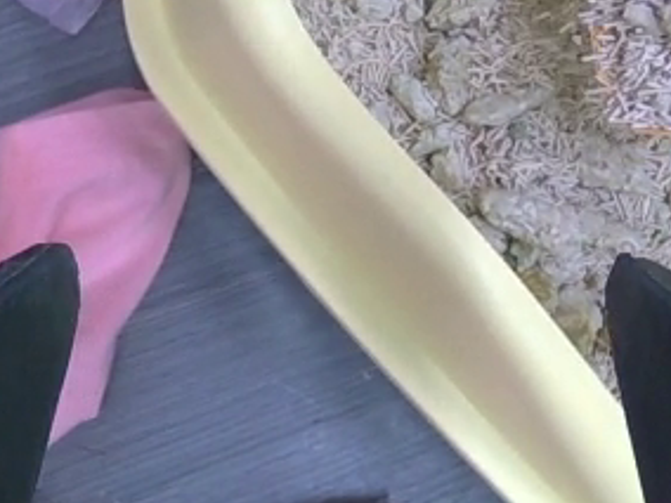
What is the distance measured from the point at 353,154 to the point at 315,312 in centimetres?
14.2

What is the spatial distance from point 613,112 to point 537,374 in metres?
0.102

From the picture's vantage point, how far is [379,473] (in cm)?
36.6

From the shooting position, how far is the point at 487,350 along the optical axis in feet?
0.855

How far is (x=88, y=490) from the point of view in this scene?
0.355 metres

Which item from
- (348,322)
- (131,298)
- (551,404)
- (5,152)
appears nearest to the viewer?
(551,404)

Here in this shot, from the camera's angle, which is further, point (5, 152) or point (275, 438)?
point (275, 438)

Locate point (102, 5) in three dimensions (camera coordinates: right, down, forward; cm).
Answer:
(-9.4, -9.9, 36.7)

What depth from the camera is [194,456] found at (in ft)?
1.180

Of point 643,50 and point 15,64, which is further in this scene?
point 15,64

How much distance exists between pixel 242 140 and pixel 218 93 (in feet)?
0.059

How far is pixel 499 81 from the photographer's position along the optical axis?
34.9 centimetres

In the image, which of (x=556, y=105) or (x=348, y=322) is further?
(x=556, y=105)

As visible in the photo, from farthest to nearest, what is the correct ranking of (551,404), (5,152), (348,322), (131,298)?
(131,298)
(5,152)
(348,322)
(551,404)

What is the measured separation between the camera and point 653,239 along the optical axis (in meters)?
0.369

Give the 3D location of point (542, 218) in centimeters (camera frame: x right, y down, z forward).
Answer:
(7.9, -1.3, 35.4)

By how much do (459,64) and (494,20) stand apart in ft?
0.084

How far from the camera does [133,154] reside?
34.7 centimetres

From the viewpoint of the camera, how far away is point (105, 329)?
1.147 feet

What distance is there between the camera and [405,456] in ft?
1.206

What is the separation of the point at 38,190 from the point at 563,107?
7.91 inches

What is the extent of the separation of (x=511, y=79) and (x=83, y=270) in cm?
17.7

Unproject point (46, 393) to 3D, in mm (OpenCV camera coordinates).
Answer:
(-42, 20, 138)
